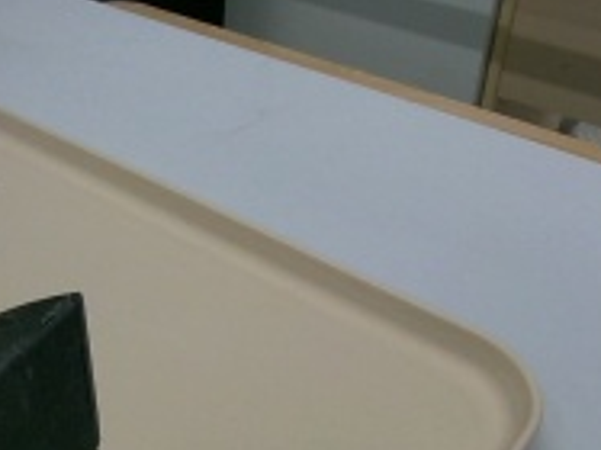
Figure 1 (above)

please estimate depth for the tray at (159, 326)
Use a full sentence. From the viewpoint of this photo, the tray at (159, 326) is 9.2 inches away.
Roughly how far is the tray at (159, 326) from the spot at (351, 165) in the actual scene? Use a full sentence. The segment joining the tray at (159, 326) and the spot at (351, 165) has a length of 6.6 inches.
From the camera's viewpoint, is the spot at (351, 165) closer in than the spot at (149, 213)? no
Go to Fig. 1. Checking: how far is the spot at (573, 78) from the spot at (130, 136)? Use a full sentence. A straight line from the spot at (573, 78) to the spot at (130, 136) would be 47.3 inches long.
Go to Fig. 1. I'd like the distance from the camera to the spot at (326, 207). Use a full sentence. In camera coordinates, the spot at (326, 207) has a depth of 12.7 inches.
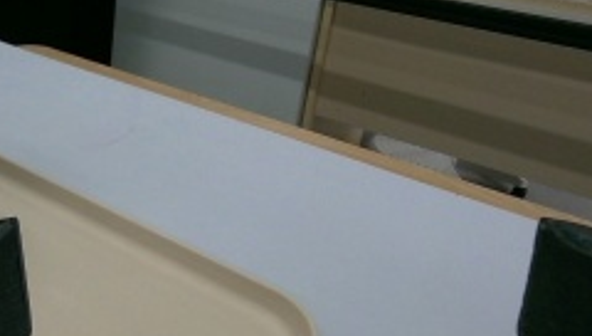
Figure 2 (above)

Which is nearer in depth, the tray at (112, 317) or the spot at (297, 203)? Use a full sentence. In this photo, of the tray at (112, 317) and the spot at (297, 203), the one closer to the camera is the tray at (112, 317).
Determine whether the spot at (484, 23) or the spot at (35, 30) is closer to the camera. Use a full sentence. Of the spot at (484, 23) and the spot at (35, 30), the lower depth value goes to the spot at (484, 23).
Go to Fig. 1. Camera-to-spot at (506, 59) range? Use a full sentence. Relative to the camera, the spot at (506, 59) sits at a depth of 57.1 inches.
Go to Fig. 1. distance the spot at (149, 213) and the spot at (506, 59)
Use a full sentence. The distance from the spot at (149, 213) to the spot at (506, 59) is 51.0 inches.
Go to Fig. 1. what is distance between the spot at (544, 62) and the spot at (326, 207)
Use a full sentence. A straight line from the spot at (544, 62) to the spot at (326, 207) would be 48.0 inches long.
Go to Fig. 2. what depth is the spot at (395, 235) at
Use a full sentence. The spot at (395, 235) appears at a camera distance of 13.5 inches.
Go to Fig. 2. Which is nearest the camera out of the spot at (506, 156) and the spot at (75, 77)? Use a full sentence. Comparing the spot at (506, 156) with the spot at (75, 77), the nearer to the camera is the spot at (75, 77).
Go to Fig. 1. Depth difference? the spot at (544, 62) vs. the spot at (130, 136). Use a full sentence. From the viewpoint, the spot at (544, 62) is farther than the spot at (130, 136) by approximately 40.1 inches.
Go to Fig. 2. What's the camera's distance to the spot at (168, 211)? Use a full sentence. Measured from the camera, the spot at (168, 211) is 12.5 inches away.
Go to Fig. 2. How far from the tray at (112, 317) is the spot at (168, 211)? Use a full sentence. Taking depth into account, the spot at (168, 211) and the tray at (112, 317) are 4.2 inches apart.
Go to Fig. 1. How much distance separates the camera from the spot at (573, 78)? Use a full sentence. The depth of the spot at (573, 78) is 54.0 inches.
